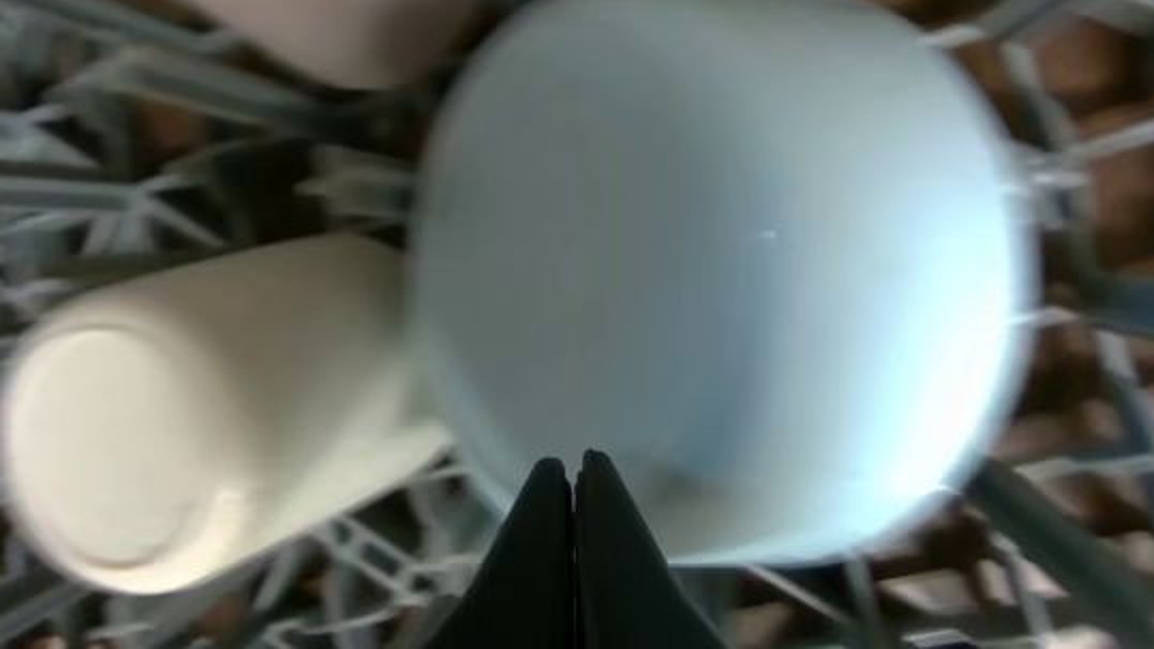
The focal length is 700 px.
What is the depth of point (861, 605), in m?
0.187
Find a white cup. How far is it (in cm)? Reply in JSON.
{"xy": [210, 414], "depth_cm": 11.8}
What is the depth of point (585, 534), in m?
0.070
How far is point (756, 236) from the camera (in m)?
0.105
